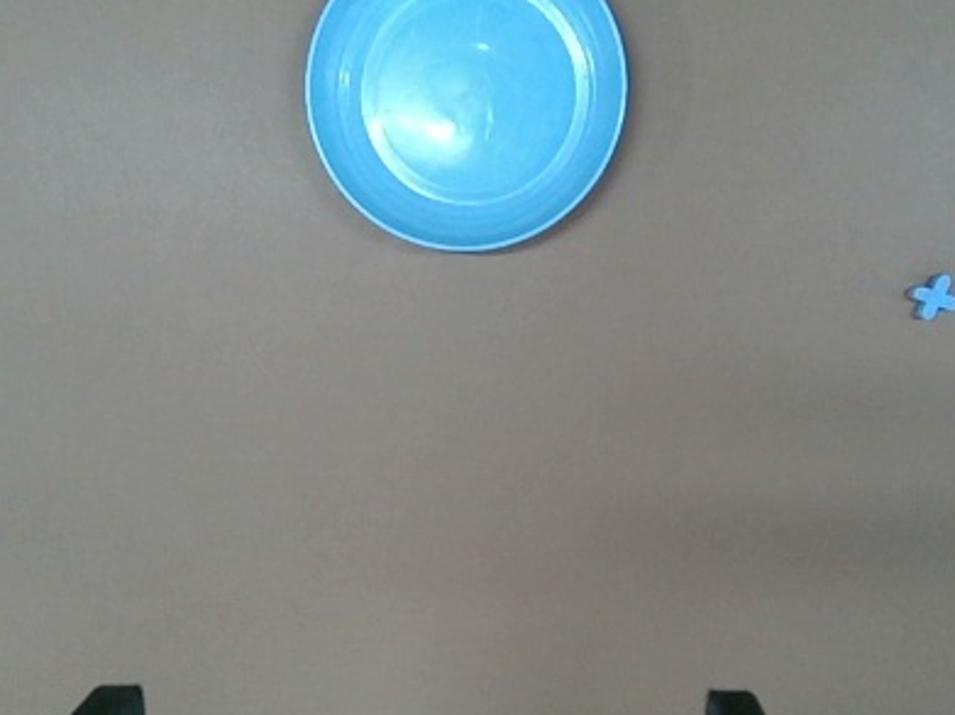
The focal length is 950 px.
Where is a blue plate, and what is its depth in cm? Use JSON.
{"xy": [467, 64], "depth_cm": 60.2}
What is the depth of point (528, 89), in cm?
60.2
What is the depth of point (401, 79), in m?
0.606
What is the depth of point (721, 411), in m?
0.626
